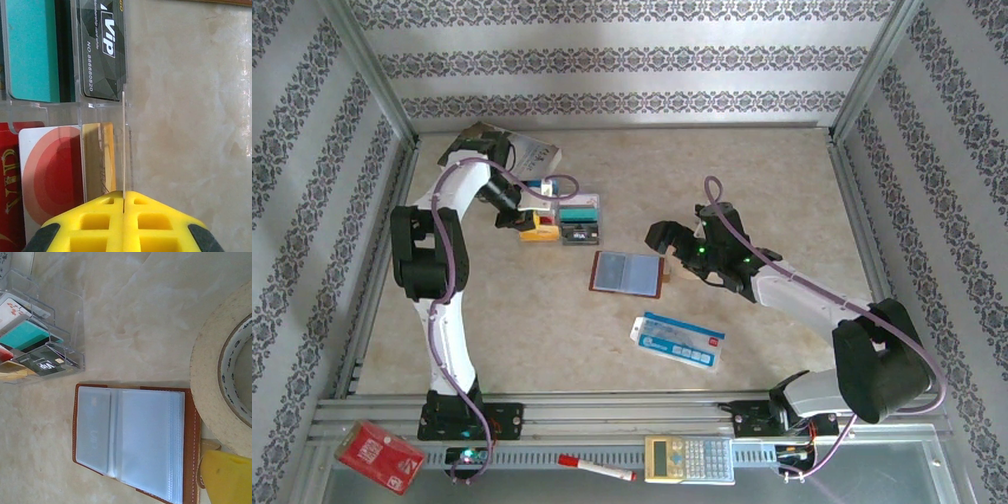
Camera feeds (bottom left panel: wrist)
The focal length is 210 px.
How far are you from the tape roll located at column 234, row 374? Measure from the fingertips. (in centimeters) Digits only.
13
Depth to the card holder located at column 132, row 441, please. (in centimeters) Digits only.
20
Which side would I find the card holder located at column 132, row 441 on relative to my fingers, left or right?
right
